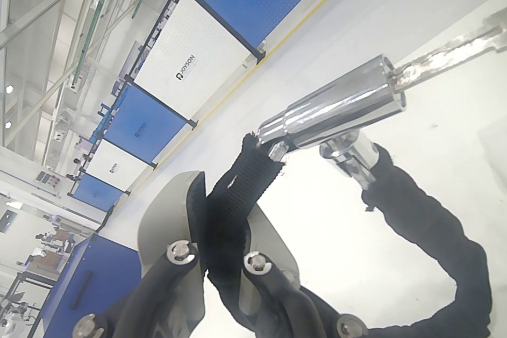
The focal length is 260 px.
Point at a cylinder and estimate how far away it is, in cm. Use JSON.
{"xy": [358, 99], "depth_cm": 8.2}
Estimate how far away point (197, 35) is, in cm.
295.5
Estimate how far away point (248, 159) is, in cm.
11.1
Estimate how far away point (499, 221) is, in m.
0.233
